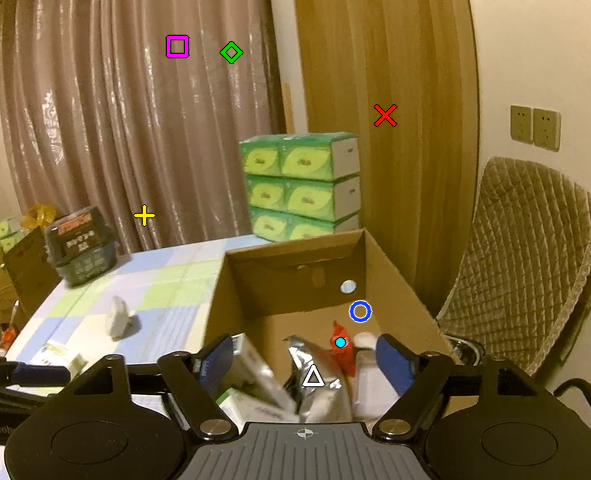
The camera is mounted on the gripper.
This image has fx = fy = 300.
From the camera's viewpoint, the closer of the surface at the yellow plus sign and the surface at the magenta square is the surface at the magenta square.
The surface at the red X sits 0.709 m from the camera.
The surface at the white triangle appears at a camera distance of 0.296 m.
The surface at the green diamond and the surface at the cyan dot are 1.482 m apart.
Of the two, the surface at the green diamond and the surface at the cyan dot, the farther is the surface at the green diamond.
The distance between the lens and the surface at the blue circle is 0.476 m.
